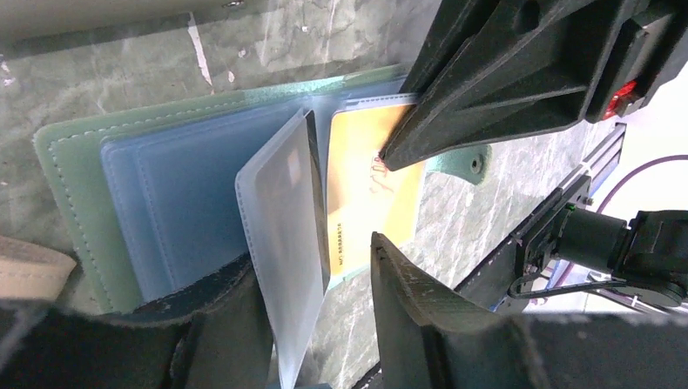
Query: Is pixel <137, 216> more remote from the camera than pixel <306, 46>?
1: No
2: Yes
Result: 1
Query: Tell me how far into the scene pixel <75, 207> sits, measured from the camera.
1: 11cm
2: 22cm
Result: 1
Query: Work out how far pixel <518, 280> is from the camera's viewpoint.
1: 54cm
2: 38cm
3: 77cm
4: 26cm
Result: 2
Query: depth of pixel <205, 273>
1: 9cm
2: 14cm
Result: 2
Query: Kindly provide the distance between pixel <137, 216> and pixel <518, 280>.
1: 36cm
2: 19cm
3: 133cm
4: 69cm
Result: 1
